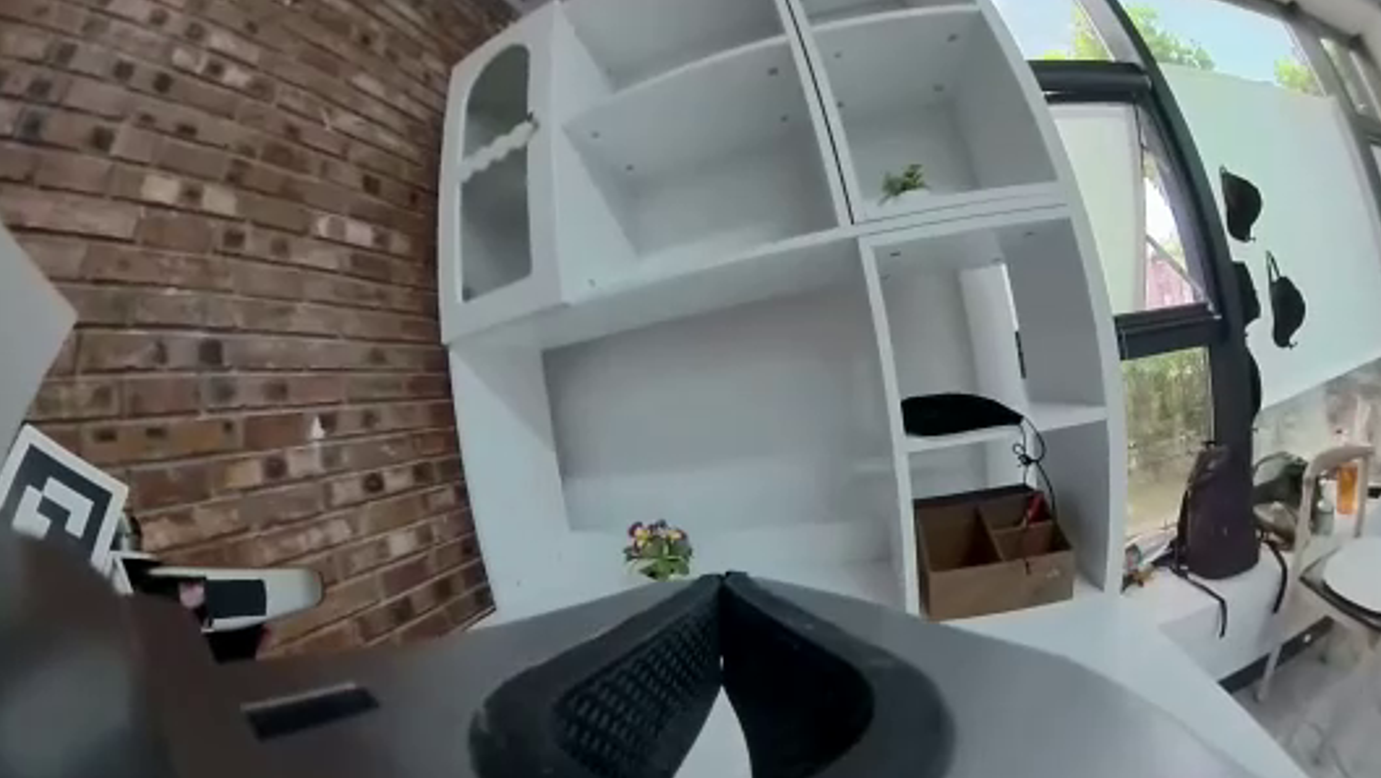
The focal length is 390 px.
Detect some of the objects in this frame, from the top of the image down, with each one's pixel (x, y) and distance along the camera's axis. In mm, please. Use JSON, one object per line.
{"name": "small green plant", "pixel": [909, 178], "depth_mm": 476}
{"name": "small green plant", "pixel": [656, 549], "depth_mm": 567}
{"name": "brown cardboard box", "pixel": [980, 554], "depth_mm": 460}

